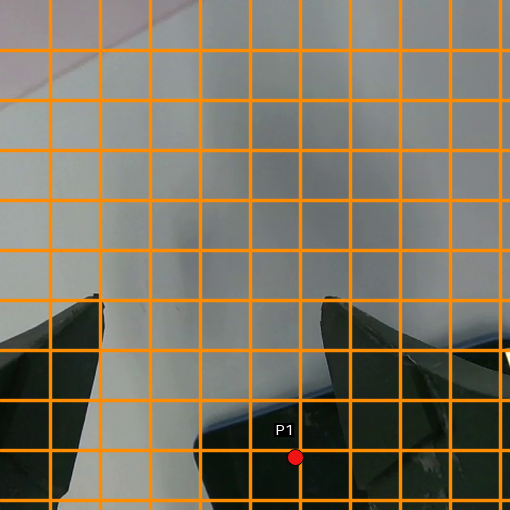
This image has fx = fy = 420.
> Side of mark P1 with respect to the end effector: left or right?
Right, no doubt.
